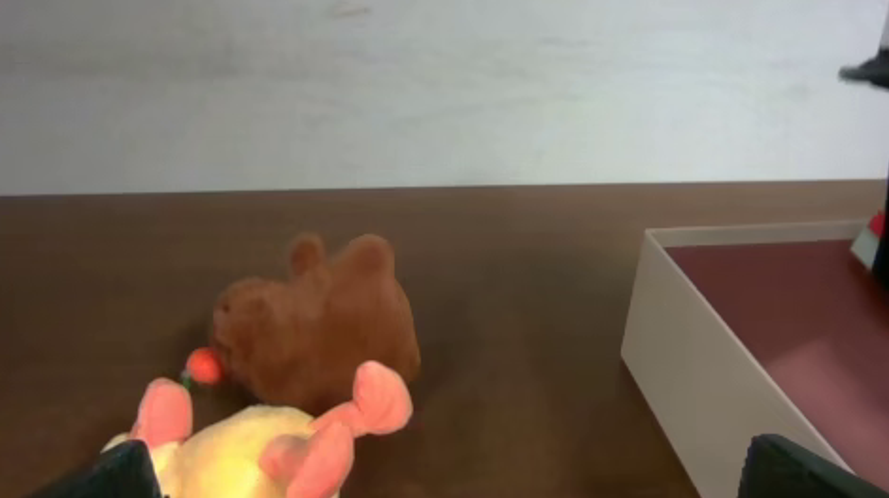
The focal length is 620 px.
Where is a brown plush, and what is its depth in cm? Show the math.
Pixel: (306, 327)
Edge pixels: (218, 358), (402, 291)
Size in the image = sqrt((402 - 218)^2 + (358 - 291)^2) = 196 px
Actual size: about 11.0 cm
Depth = focal length * actual size / size in the image = 620 * 11.0 / 196 = 34.8 cm
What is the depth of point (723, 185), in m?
0.649
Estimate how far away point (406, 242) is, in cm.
52.5
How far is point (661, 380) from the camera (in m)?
0.341
